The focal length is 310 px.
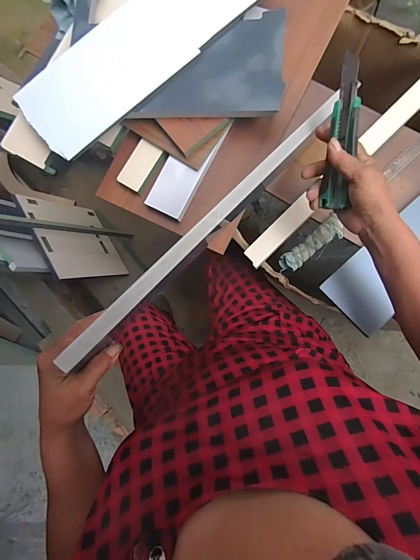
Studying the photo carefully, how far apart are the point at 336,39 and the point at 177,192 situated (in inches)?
16.71

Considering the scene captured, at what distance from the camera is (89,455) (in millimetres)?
346

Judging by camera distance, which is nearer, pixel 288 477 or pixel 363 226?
pixel 288 477

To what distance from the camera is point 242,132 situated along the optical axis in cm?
54.8

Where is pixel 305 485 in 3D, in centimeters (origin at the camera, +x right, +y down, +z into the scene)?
(6.1, 13.2, 19.7)

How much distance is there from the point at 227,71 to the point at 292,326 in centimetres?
42.9

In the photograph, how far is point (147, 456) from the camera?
0.852 feet

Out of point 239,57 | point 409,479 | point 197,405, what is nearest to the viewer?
point 409,479

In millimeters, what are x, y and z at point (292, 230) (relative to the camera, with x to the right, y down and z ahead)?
(137, -81, 510)

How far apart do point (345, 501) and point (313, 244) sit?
1.234ft

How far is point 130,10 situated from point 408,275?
0.634 metres

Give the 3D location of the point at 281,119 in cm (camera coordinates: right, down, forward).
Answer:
(12.6, -28.3, 54.1)

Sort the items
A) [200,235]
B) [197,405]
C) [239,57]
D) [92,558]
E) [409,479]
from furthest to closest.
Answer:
[239,57], [200,235], [197,405], [92,558], [409,479]

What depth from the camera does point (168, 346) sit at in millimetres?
591

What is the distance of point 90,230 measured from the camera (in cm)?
102.7

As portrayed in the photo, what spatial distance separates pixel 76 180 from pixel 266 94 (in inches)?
35.09

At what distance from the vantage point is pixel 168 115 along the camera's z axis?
0.524 m

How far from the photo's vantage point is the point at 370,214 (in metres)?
0.353

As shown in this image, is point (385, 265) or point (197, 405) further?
point (385, 265)

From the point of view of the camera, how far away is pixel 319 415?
0.233 m

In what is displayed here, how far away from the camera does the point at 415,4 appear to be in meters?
1.146

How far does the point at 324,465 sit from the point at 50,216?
97.8cm

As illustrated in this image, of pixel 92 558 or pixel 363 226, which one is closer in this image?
pixel 92 558
